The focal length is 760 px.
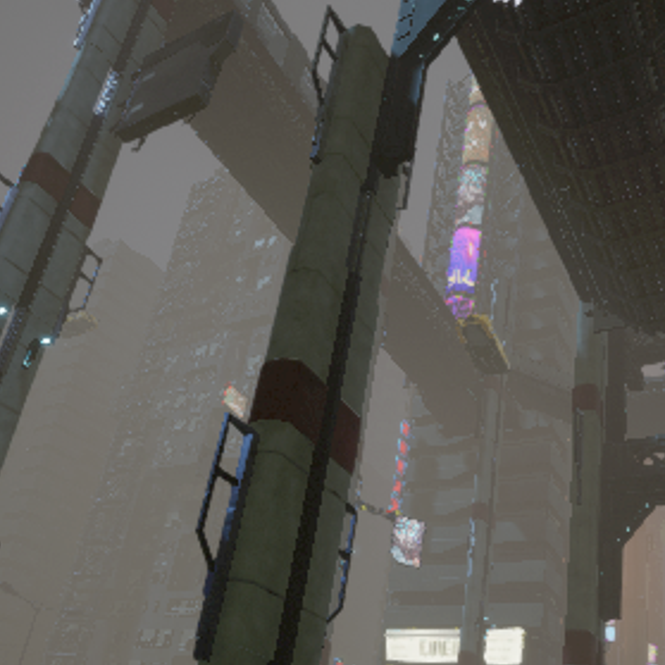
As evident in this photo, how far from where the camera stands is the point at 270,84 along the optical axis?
36.5m

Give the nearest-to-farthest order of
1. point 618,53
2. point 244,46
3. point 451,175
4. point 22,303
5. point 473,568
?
point 618,53 → point 22,303 → point 244,46 → point 473,568 → point 451,175

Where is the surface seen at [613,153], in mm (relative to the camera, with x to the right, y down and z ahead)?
(6700, -4044, 18971)

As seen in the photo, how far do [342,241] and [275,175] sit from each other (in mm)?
26854

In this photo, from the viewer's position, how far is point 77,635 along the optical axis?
233ft

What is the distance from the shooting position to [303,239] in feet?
45.2

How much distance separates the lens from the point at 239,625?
9.75m

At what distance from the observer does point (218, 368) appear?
79.3 meters

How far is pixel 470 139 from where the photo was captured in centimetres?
7891

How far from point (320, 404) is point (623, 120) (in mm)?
10548

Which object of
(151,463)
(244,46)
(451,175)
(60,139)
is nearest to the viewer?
(60,139)

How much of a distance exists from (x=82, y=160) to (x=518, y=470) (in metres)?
40.9

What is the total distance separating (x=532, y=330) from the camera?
61.2m

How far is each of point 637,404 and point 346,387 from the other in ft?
122

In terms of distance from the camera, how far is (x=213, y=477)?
10417 mm

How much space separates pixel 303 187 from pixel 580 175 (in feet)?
73.4

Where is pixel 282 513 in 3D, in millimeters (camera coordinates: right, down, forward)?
(-735, 2708, 10966)

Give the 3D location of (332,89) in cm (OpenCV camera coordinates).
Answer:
(4, -436, 1548)

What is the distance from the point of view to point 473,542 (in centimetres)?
4263

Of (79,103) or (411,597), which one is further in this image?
(411,597)

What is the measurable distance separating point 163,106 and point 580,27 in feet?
39.0

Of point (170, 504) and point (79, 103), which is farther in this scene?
point (170, 504)

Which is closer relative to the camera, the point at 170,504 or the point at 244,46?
the point at 244,46
